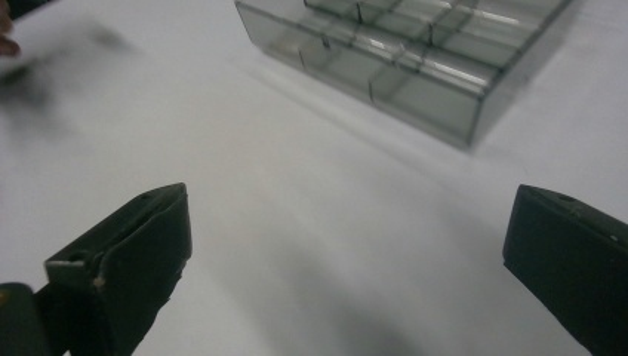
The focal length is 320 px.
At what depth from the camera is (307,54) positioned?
21.1 cm

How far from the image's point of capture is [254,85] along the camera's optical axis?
0.797 feet

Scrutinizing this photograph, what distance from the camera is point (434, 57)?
0.706 feet

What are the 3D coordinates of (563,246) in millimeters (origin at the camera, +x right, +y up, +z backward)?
(55, -15, -71)

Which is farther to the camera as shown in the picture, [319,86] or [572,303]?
[319,86]

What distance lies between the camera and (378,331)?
0.137 metres

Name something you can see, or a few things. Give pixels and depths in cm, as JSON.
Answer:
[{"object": "box", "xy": [422, 45], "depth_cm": 22.1}]

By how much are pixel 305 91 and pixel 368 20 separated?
8.0 centimetres

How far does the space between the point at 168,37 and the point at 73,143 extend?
132mm

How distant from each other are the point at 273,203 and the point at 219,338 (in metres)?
0.072

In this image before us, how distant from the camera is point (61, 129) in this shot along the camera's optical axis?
263mm

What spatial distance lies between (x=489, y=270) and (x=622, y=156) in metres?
0.091

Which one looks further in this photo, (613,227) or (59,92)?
(59,92)

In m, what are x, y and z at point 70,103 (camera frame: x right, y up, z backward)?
(-0.214, 0.066, -0.281)

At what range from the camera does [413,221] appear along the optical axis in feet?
0.524

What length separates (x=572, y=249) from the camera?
0.069 m

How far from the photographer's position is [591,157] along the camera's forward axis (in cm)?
15.9

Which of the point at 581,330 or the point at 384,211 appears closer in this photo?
the point at 581,330
